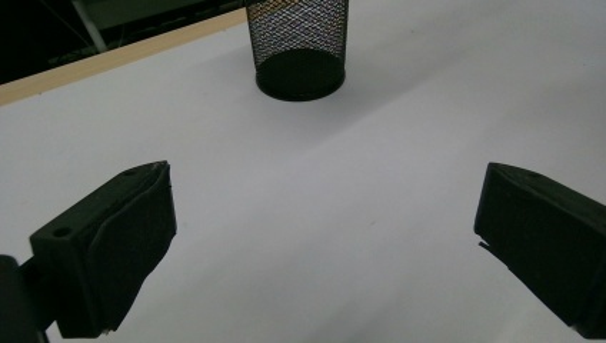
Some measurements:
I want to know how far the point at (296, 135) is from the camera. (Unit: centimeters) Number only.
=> 23.8
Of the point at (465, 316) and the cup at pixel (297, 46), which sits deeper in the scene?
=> cup at pixel (297, 46)
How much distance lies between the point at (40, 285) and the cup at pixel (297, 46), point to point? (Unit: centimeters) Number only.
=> 21.7
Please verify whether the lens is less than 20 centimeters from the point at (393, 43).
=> No.
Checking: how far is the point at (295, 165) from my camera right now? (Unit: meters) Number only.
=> 0.217
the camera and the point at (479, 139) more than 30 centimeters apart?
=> No.
